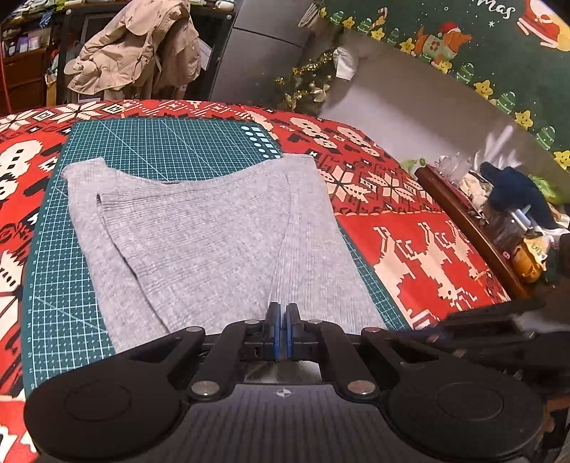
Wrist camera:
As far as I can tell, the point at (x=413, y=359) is 7.4 centimetres from the camera.
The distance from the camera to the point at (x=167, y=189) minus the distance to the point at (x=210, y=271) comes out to 3.1 centimetres.
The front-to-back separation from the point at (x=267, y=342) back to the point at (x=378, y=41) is 80.0 centimetres.
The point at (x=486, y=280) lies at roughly 33.9 centimetres from the camera.
